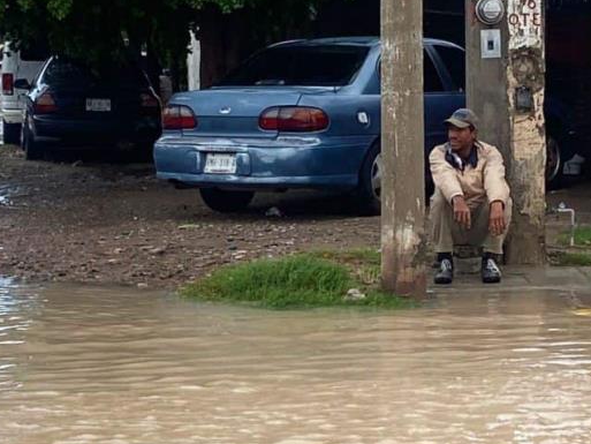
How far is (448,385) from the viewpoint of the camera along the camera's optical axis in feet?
23.2

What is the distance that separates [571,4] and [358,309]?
26.5ft

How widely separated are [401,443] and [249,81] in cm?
720

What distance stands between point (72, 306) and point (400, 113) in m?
2.34

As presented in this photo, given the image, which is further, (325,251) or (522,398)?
(325,251)

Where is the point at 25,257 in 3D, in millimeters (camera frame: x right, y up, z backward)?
(-1946, -259, -10765)

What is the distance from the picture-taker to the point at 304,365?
7.55 m

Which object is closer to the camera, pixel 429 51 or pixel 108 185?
pixel 429 51

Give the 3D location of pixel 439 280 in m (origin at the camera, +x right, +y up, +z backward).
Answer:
(0.95, -0.39, -9.62)

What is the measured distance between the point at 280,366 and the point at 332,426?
113 cm

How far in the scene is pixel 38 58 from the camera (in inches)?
899

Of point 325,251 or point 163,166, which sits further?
point 163,166

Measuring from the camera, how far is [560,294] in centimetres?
923

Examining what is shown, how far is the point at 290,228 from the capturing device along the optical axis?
11751 mm

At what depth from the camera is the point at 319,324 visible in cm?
854

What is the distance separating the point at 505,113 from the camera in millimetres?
9953

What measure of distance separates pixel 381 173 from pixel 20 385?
284cm

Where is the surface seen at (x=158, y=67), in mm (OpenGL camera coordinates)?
(-1897, 2143, -20549)

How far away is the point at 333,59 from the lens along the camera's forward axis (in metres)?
12.8

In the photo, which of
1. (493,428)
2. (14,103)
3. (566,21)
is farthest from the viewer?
(14,103)

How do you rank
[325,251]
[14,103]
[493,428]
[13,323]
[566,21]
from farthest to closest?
[14,103], [566,21], [325,251], [13,323], [493,428]

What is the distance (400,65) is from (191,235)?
10.6 ft

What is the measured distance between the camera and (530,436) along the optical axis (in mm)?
6214
